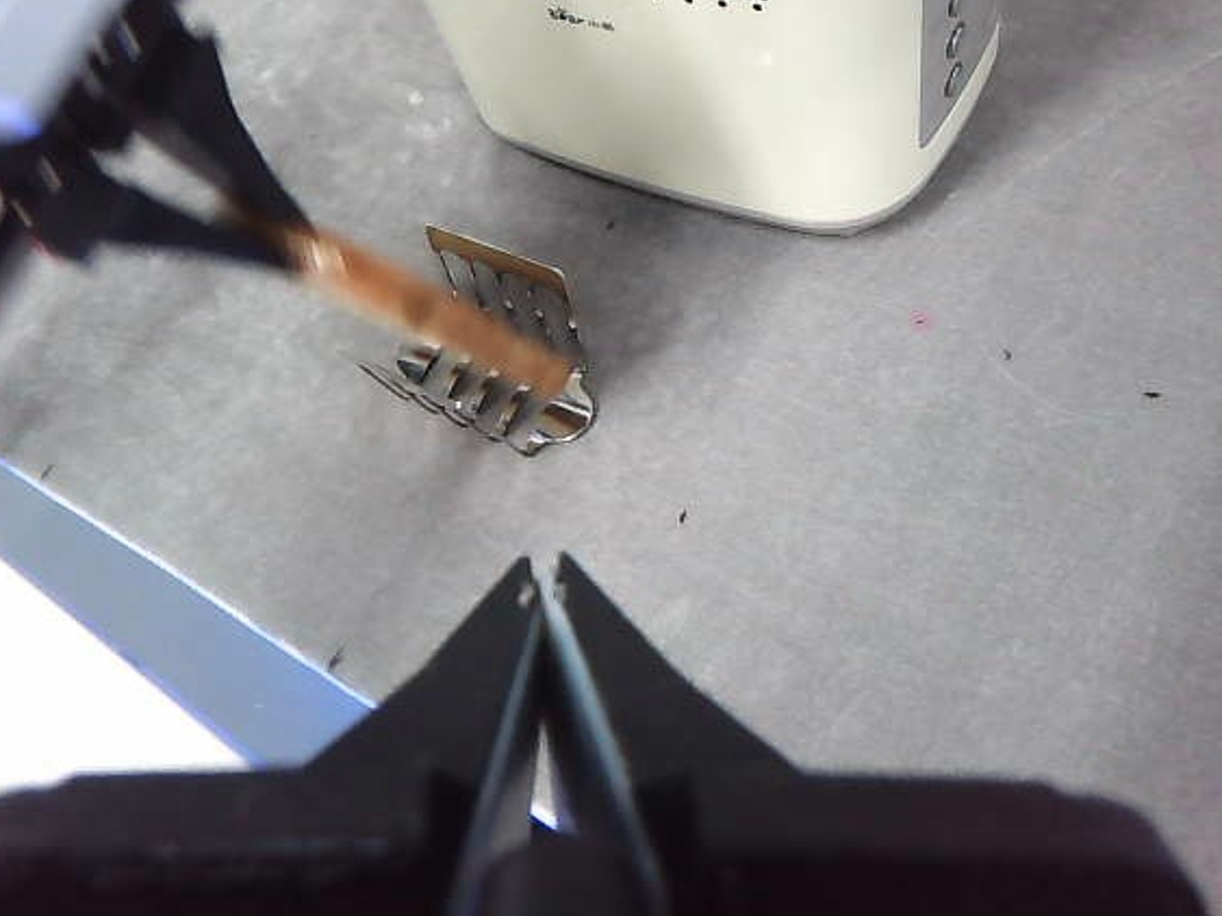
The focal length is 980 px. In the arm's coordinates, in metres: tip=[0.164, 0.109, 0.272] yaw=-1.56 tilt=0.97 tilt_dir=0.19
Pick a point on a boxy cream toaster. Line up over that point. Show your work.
Boxy cream toaster: pixel (702, 59)
Going straight down, the gripper lands at: (733, 886)
Offset right in the picture: about 0.026 m (measured parallel to the ground, though from here the point appears left of the landing spot)
Offset up in the picture: about 0.272 m
Picture right, in the arm's axes = (cos(yaw), sin(yaw)) = (cos(-1.56), sin(-1.56)) = (0.011, -1.000)
Picture up, in the arm's axes = (-sin(yaw), cos(yaw)) = (1.000, 0.011)
Move = offset right * picture right + offset up * picture up = 0.026 * (0.011, -1.000) + 0.272 * (1.000, 0.011) = (0.272, -0.023) m
Target = tip + move = (0.164, 0.109) + (0.272, -0.023) = (0.436, 0.086) m
Distance to move = sqrt(0.272^2 + (-0.023)^2) = 0.273 m
Lined up before moving (within 0.02 m)? 0.273 >= 0.02, so no
